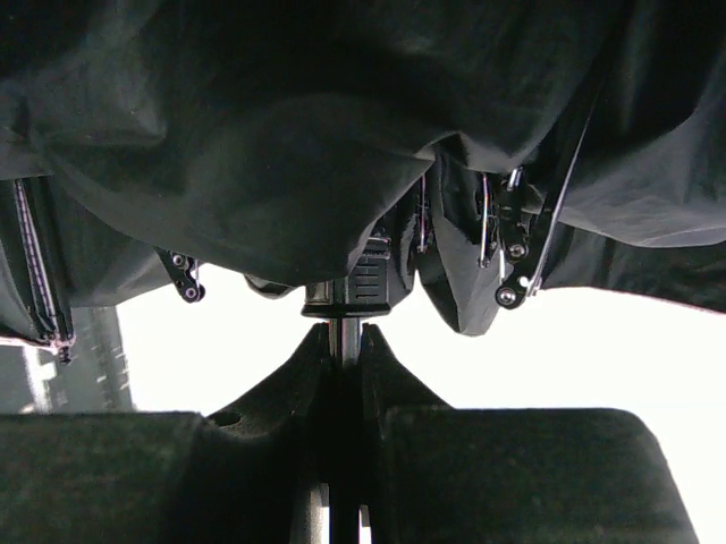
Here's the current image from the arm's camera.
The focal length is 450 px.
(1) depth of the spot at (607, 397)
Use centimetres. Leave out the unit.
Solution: 55.2
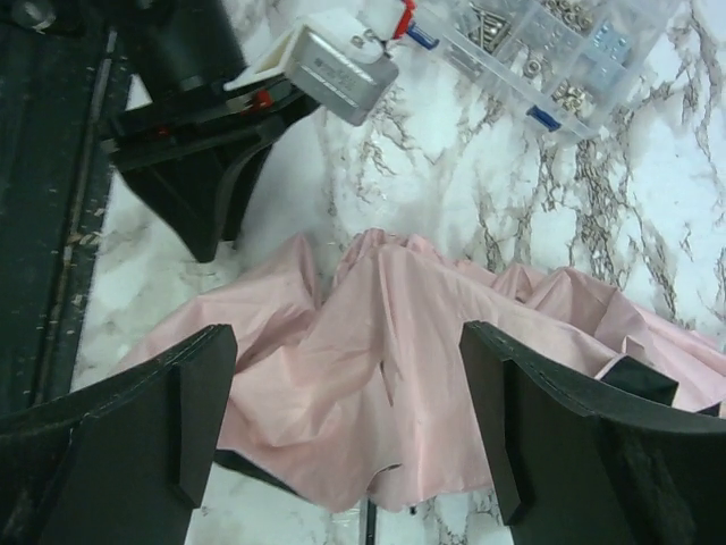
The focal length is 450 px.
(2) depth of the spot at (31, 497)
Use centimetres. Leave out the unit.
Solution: 6.1
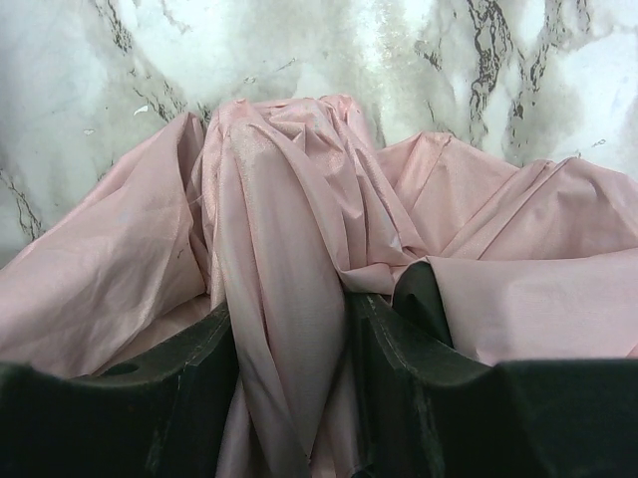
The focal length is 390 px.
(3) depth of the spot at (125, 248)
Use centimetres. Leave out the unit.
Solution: 10.6
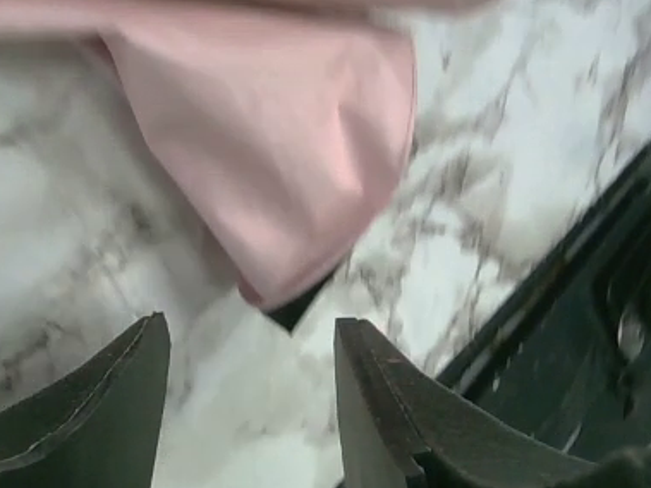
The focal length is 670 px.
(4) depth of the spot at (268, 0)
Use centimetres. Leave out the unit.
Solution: 14.2
